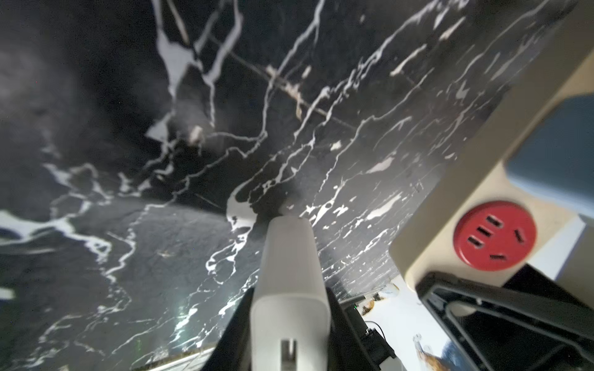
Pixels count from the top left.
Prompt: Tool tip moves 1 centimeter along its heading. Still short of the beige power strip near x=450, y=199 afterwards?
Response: yes

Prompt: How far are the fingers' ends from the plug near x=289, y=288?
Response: The gap from the gripper tips to the plug near x=289, y=288 is around 28 millimeters.

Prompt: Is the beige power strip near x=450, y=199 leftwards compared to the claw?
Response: no

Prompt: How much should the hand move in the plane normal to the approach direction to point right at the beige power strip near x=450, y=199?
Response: To center the beige power strip near x=450, y=199 on the tool axis, the gripper moves 85 millimeters to the right and 30 millimeters up.

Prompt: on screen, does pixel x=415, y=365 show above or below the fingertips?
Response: In the photo, pixel x=415, y=365 is below the fingertips.

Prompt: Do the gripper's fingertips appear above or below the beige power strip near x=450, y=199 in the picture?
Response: The gripper's fingertips appear below the beige power strip near x=450, y=199 in the picture.

